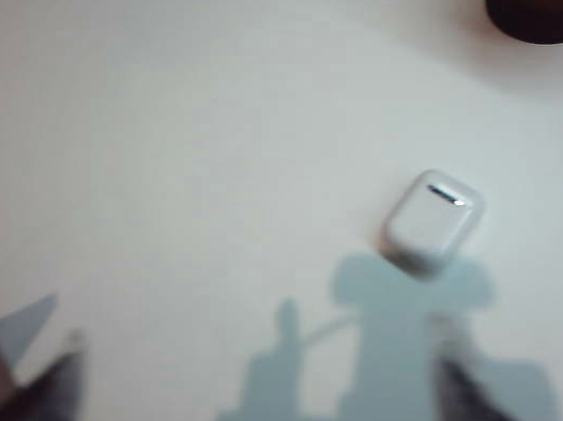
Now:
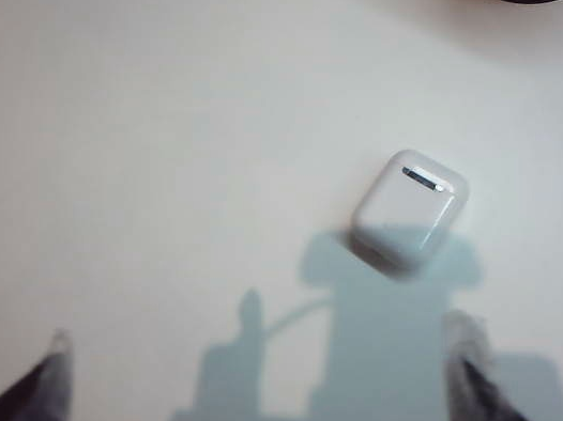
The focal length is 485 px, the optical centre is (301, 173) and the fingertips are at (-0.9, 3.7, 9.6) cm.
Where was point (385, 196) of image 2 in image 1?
[412, 209]
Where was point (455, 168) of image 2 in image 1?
[473, 185]
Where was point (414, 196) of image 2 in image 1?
[437, 209]
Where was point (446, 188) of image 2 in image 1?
[466, 203]
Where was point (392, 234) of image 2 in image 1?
[417, 242]
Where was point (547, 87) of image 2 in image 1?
[558, 117]
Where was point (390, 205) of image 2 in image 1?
[416, 217]
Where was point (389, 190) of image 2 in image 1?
[415, 204]
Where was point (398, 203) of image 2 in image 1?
[423, 215]
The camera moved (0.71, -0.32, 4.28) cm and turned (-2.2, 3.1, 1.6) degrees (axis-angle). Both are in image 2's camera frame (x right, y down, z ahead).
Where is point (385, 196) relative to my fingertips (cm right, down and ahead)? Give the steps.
Match in image 1: (412, 209)
Lens distortion: small
Without the rotation = (412, 209) rotated by (2.2, -3.1, -1.6) degrees = (385, 187)
Shift in y = 187 - 196 = -9 px, too small to triangulate
Estimated depth ≈ 23.8 cm
Right of the camera = (x - centre x) × depth / focal length = (385 - 301) × 23.8 / 485 = 4.1 cm
Down from the camera = (y - centre y) × depth / focal length = (196 - 173) × 23.8 / 485 = 1.1 cm
Offset = (right, down, depth) - fingertips = (4.1, 1.1, 23.8) - (-0.9, 3.7, 9.6) = (5.0, -2.6, 14.2) cm
Would the fingertips close on that exact spot? no
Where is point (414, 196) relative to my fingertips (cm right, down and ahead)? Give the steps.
Match in image 1: (437, 209)
Lens distortion: small
Without the rotation = (437, 209) rotated by (2.2, -3.1, -1.6) degrees = (410, 187)
Shift in y = 187 - 196 = -9 px, too small to triangulate
Estimated depth ≈ 23.4 cm
Right of the camera = (x - centre x) × depth / focal length = (414 - 301) × 23.4 / 485 = 5.5 cm
Down from the camera = (y - centre y) × depth / focal length = (196 - 173) × 23.4 / 485 = 1.1 cm
Offset = (right, down, depth) - fingertips = (5.5, 1.1, 23.4) - (-0.9, 3.7, 9.6) = (6.4, -2.6, 13.8) cm
Would the fingertips close on that exact spot? no
